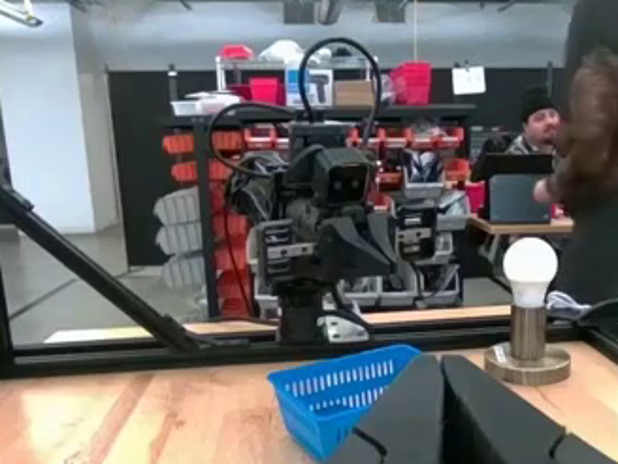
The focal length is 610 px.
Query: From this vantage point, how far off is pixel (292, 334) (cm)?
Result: 75.5 cm
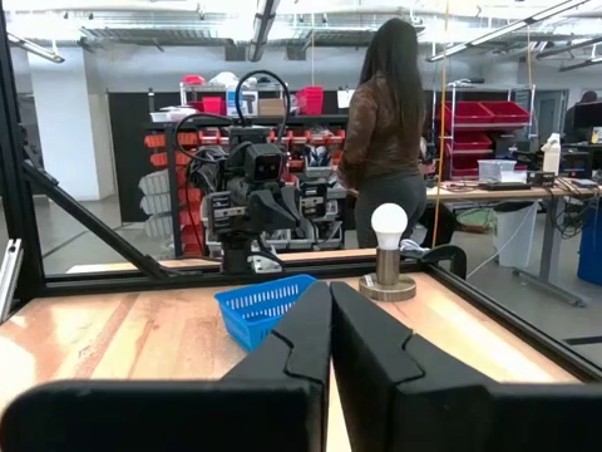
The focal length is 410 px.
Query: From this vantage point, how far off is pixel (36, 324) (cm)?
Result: 58.6 cm
